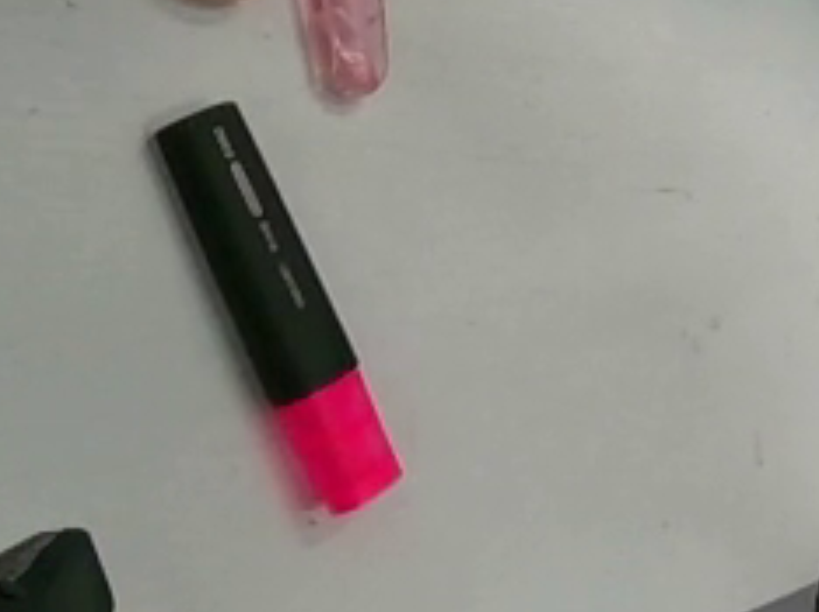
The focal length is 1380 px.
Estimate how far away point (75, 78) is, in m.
0.315
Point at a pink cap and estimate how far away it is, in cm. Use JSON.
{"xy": [334, 431], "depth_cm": 34.4}
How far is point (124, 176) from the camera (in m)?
0.323
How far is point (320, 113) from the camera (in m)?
0.370
